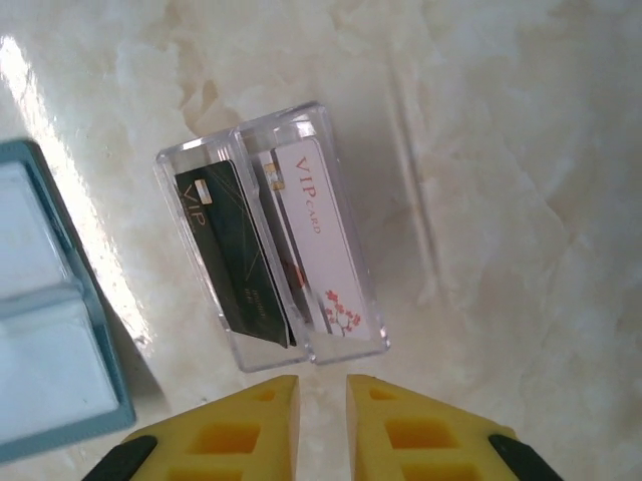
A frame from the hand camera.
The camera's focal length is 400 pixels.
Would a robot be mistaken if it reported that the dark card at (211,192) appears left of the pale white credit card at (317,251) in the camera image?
no
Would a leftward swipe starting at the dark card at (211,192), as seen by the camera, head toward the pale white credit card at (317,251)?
no
